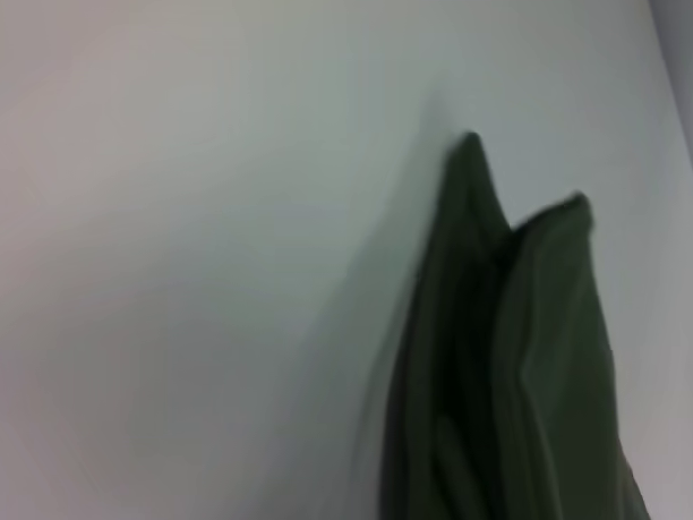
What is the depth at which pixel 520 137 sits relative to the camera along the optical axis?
13.80 inches

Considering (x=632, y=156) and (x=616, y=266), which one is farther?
(x=632, y=156)

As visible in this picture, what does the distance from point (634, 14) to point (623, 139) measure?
7.99 inches

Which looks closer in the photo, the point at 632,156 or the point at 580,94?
the point at 580,94

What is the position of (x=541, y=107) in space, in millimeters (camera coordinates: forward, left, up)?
(388, -109, 85)

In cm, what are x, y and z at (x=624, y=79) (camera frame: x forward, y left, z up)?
(59.0, -23.4, 15.2)

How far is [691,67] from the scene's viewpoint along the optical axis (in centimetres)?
79.0

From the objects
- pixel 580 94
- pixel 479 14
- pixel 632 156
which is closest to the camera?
pixel 479 14

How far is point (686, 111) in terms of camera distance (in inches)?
32.53

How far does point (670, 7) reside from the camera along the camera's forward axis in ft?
2.477

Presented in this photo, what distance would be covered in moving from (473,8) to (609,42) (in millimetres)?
291

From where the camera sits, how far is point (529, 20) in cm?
39.2

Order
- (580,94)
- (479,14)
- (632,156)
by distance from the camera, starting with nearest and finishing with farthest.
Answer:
(479,14)
(580,94)
(632,156)

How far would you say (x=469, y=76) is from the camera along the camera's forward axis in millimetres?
306

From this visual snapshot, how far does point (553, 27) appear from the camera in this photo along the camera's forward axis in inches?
17.00

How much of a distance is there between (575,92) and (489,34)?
0.475 feet

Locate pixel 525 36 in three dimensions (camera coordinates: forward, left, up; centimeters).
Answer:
(38.4, -9.8, 12.3)

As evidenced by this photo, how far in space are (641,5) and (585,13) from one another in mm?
266

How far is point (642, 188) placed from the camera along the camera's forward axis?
23.06 inches

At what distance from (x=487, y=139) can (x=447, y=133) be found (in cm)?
4.1

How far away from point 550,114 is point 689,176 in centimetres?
51.9

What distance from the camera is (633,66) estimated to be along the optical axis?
63.4 cm

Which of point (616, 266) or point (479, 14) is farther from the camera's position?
point (616, 266)
